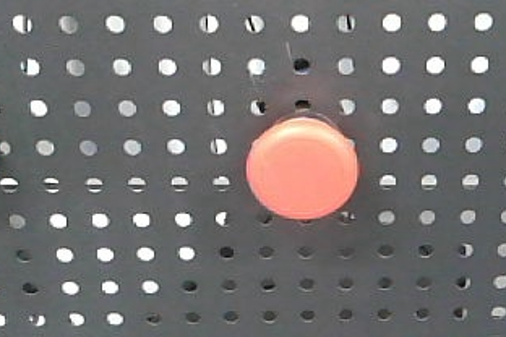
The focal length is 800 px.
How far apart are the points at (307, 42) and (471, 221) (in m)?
0.095
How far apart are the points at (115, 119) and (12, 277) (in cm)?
8.7
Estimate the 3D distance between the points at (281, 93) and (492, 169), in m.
0.084
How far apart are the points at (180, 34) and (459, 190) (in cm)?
11.8
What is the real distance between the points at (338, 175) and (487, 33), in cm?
7.1
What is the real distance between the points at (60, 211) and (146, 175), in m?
0.038
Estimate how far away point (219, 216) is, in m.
0.308
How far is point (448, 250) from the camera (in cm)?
31.6
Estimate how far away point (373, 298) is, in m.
0.327
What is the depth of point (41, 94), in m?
0.285
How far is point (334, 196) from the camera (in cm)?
27.9
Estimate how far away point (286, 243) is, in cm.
31.5
